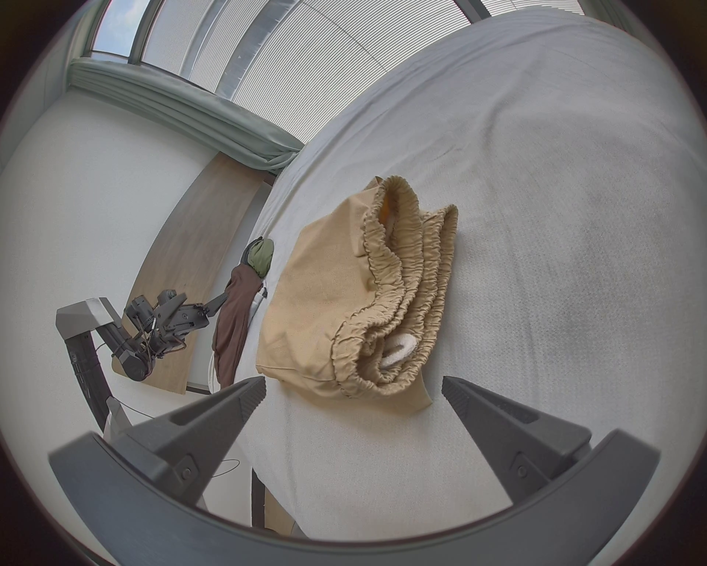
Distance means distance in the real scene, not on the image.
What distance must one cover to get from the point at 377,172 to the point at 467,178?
153 mm

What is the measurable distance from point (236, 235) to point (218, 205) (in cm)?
22.1

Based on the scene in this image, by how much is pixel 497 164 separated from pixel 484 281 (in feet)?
0.359

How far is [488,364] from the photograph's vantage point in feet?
0.307

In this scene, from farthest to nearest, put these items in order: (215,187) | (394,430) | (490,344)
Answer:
1. (215,187)
2. (394,430)
3. (490,344)

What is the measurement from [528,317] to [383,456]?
0.457ft

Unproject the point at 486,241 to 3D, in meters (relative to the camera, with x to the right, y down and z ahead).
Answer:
(0.097, -0.031, 0.119)

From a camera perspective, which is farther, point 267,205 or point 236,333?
point 267,205

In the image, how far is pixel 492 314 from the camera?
102 millimetres

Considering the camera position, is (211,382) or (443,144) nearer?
(443,144)

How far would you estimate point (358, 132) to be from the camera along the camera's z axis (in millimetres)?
402

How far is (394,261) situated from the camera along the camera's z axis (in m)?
0.127

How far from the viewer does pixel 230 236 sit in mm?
976

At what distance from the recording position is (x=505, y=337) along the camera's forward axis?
92 mm

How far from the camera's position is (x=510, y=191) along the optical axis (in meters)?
0.111

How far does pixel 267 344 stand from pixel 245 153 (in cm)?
136.5

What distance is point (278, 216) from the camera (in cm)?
62.9

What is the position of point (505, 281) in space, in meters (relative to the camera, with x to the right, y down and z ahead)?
(0.098, -0.002, 0.102)

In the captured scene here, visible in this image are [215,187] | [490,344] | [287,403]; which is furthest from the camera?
[215,187]

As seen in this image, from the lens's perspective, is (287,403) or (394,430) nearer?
(394,430)

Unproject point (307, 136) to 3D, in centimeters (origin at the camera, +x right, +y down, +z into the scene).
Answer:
(-30.9, -99.6, 107.8)

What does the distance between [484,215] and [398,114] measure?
332 millimetres

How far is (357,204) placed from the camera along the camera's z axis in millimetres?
180
